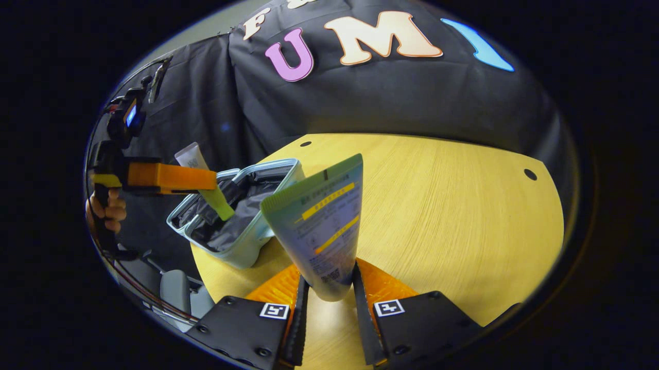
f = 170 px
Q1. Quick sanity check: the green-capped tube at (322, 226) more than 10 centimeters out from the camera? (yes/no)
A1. no

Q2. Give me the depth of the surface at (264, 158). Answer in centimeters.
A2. 108.1 centimeters

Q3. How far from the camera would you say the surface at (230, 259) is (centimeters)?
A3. 20.9 centimeters

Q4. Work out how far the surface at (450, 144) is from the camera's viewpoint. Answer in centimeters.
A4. 41.0 centimeters

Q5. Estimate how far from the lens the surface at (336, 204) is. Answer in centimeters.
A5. 7.3 centimeters

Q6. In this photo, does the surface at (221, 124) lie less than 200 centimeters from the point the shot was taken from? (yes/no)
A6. yes

